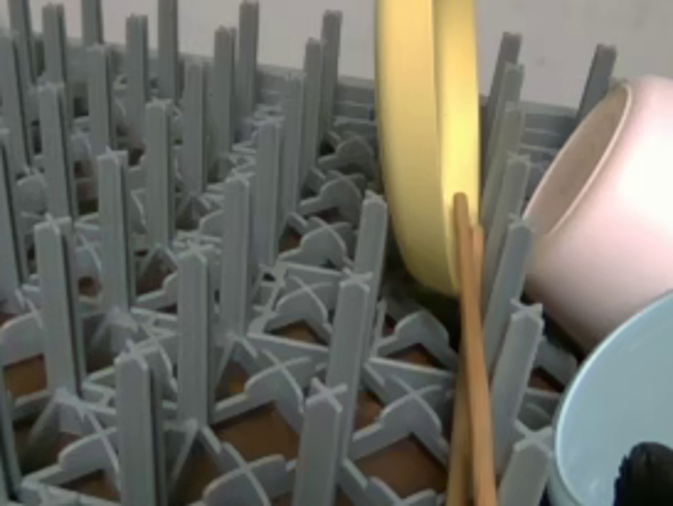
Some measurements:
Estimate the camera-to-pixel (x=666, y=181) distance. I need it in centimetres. 29.0 centimetres
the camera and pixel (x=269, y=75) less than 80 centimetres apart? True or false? true
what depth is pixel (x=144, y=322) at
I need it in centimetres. 34.7 centimetres
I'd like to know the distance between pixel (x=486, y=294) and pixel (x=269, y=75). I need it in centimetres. 29.7 centimetres
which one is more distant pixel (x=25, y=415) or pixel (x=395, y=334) pixel (x=395, y=334)
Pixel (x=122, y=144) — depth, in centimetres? 49.2 centimetres
